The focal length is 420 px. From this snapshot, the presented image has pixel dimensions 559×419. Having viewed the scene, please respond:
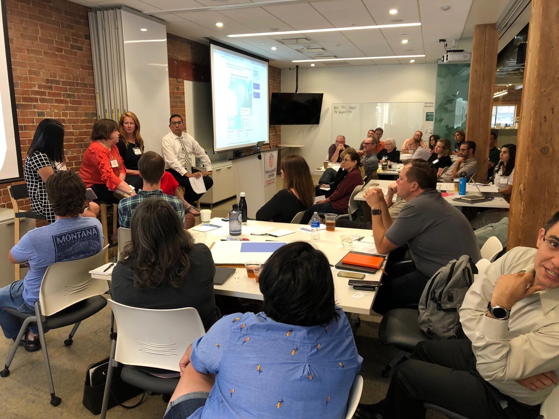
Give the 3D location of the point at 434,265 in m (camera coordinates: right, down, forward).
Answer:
(0.94, 0.34, 2.55)

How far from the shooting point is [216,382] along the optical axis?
127 centimetres

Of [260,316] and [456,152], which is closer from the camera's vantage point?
[260,316]

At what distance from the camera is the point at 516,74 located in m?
10.8

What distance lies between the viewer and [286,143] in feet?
39.9

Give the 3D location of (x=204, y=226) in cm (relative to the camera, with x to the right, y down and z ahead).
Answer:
(-59, 13, 328)

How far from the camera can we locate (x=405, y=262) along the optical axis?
9.73 feet

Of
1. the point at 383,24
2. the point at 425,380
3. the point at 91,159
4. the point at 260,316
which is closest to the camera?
the point at 260,316

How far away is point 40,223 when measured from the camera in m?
4.74

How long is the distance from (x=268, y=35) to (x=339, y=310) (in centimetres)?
650

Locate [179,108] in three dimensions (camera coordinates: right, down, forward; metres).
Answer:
(-1.73, -1.76, 7.31)

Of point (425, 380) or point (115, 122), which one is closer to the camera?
point (425, 380)

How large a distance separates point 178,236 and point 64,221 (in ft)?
3.31

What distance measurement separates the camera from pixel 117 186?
15.0 ft

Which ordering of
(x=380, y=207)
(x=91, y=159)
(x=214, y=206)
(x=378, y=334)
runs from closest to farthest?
(x=378, y=334), (x=380, y=207), (x=91, y=159), (x=214, y=206)

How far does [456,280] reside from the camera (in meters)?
1.98

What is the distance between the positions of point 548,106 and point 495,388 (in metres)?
1.47

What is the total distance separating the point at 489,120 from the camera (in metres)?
6.57

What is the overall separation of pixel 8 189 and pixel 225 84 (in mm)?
4654

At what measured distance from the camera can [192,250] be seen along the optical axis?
191 centimetres

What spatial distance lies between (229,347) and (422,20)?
6.14 m

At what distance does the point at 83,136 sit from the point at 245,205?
291 cm

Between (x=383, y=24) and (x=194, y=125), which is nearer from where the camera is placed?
(x=383, y=24)
